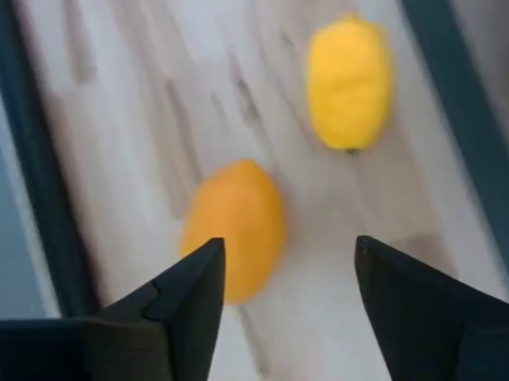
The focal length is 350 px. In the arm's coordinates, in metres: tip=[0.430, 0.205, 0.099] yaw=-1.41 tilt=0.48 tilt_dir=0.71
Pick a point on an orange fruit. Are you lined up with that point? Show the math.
Orange fruit: pixel (232, 229)
Spot straight below the gripper: (320, 233)
Offset right in the picture ≈ -0.038 m
Offset up in the picture ≈ 0.005 m
Picture right, in the arm's axes = (cos(yaw), sin(yaw)) = (cos(-1.41), sin(-1.41)) = (0.160, -0.987)
Picture up, in the arm's axes = (-sin(yaw), cos(yaw)) = (0.987, 0.160)
Move = offset right × picture right + offset up × picture up = -0.038 × (0.160, -0.987) + 0.005 × (0.987, 0.160) = (-0.001, 0.038) m
Goal = tip + move = (0.430, 0.205) + (-0.001, 0.038) = (0.429, 0.243) m
Length of the move = √((-0.001)² + 0.038²) = 0.038 m
Lined up (within 0.02 m)? 0.038 ≥ 0.02, so no
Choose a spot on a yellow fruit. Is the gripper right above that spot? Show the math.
Yellow fruit: pixel (347, 85)
Spot straight below the gripper: (320, 233)
Offset right in the picture ≈ 0.018 m
Offset up in the picture ≈ 0.074 m
Picture right, in the arm's axes = (cos(yaw), sin(yaw)) = (cos(-1.41), sin(-1.41)) = (0.160, -0.987)
Picture up, in the arm's axes = (-sin(yaw), cos(yaw)) = (0.987, 0.160)
Move = offset right × picture right + offset up × picture up = 0.018 × (0.160, -0.987) + 0.074 × (0.987, 0.160) = (0.076, -0.006) m
Goal = tip + move = (0.430, 0.205) + (0.076, -0.006) = (0.506, 0.199) m
Length of the move = √(0.076² + (-0.006)²) = 0.076 m
Lined up (within 0.02 m)? 0.076 ≥ 0.02, so no
